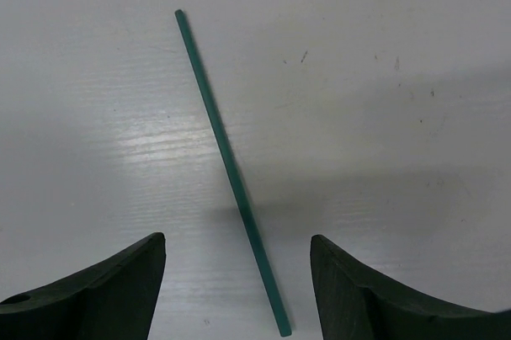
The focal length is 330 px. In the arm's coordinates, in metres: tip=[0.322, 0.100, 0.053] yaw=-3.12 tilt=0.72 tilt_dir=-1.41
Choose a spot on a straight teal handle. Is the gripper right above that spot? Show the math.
Straight teal handle: pixel (244, 206)
Where the gripper would land: (247, 222)
Gap right in the picture ≈ -0.002 m
Gap up in the picture ≈ 0.009 m
Picture right, in the arm's axes = (cos(yaw), sin(yaw)) = (cos(-3.12), sin(-3.12)) = (-1.000, -0.022)
Picture up, in the arm's axes = (-sin(yaw), cos(yaw)) = (0.022, -1.000)
Move = gap right × picture right + gap up × picture up = -0.002 × (-1.000, -0.022) + 0.009 × (0.022, -1.000) = (0.002, -0.009) m
New position = tip + move = (0.322, 0.100) + (0.002, -0.009) = (0.324, 0.091) m
Distance to move = √(0.002² + (-0.009)²) = 0.009 m
Lined up (within 0.02 m)? 0.009 < 0.02, so yes
